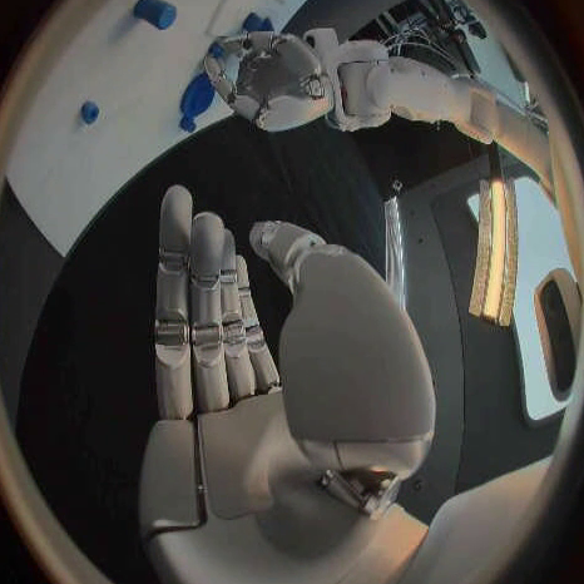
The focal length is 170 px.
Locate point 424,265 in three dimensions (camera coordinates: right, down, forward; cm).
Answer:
(156.6, -25.4, 163.6)

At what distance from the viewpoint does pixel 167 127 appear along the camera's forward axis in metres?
0.15

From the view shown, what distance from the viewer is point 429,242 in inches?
65.55

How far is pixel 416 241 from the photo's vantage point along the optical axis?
1821mm

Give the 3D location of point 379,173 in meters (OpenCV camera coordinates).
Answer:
(1.443, -1.551, 2.305)

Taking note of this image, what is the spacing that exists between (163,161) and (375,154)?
2.89m

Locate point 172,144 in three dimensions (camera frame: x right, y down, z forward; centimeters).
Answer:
(-19.7, -19.8, 19.5)

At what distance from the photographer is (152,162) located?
17.8 cm

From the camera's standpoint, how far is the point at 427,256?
162.5cm

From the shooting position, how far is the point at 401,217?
2.16 m

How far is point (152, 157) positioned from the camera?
0.17 meters

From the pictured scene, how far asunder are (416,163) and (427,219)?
832 mm

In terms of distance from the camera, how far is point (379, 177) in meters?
2.36

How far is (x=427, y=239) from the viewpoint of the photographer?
5.548ft
